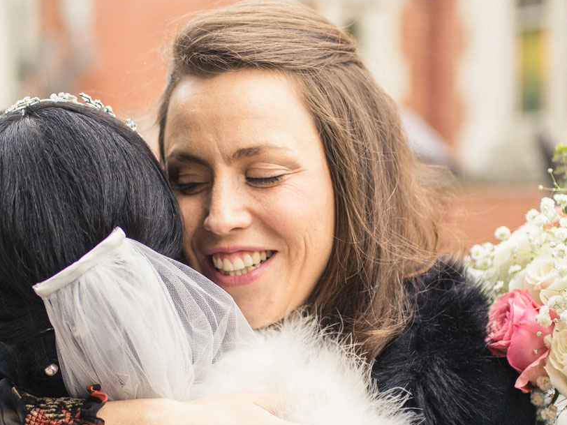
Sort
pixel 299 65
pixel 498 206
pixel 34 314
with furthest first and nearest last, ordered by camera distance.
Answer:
1. pixel 498 206
2. pixel 299 65
3. pixel 34 314

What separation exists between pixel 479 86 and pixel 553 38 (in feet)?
3.63

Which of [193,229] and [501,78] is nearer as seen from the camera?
[193,229]

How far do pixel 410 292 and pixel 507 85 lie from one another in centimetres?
1167

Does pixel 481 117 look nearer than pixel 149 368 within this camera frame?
No

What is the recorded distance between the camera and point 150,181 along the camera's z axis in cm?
164

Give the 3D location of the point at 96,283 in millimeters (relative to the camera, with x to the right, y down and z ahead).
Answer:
(-294, 112, 1508)

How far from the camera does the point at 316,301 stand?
78.7 inches

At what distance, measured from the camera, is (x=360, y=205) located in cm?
198

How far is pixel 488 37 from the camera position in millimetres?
13245

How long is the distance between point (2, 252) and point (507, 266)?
1.12 m

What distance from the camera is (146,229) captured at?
1.61 m

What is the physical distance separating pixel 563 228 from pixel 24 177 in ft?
3.55

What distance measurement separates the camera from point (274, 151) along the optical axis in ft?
6.08

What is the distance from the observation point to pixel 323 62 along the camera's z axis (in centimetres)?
196

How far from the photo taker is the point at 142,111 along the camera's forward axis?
7.92 feet

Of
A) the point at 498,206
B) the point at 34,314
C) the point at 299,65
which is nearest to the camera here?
the point at 34,314

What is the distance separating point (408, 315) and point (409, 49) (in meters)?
12.1

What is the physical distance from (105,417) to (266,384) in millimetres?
279

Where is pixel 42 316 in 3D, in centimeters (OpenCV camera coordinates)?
(-41, 17, 160)

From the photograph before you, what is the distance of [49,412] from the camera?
1583 millimetres

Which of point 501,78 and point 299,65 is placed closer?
point 299,65

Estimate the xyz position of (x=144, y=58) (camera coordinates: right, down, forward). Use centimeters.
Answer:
(-33, -36, 235)
